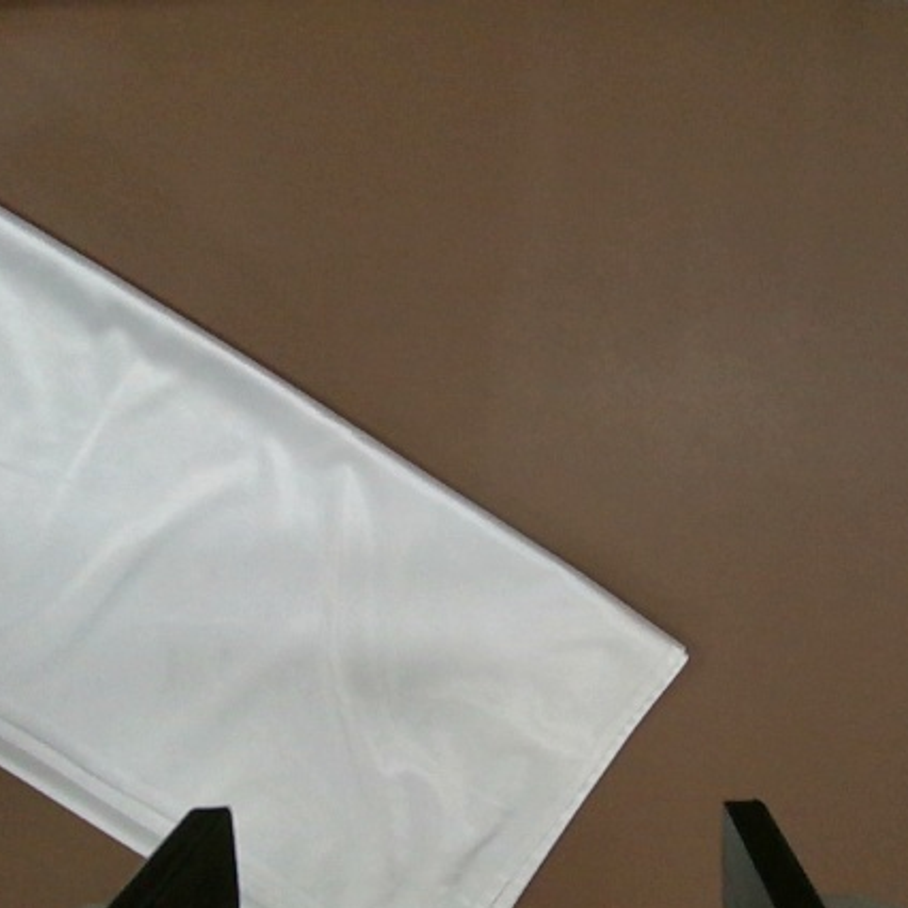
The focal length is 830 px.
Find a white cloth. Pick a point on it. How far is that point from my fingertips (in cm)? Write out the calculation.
Where the fingertips would meet: pixel (481, 815), depth ≈ 16.4 cm
White cloth: pixel (171, 578), depth ≈ 60.5 cm
Forward = object depth - fingertip depth = 60.5 - 16.4 = 44.1 cm
Right of the fingertips ≈ -25.7 cm
Down from the fingertips ≈ -1.3 cm
Distance = √(forward² + right² + down²) = √(44.1² + (-25.7)² + (-1.3)²) = 51.1 cm
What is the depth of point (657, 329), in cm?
58.9
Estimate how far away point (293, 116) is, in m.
0.588
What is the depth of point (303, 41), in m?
0.586
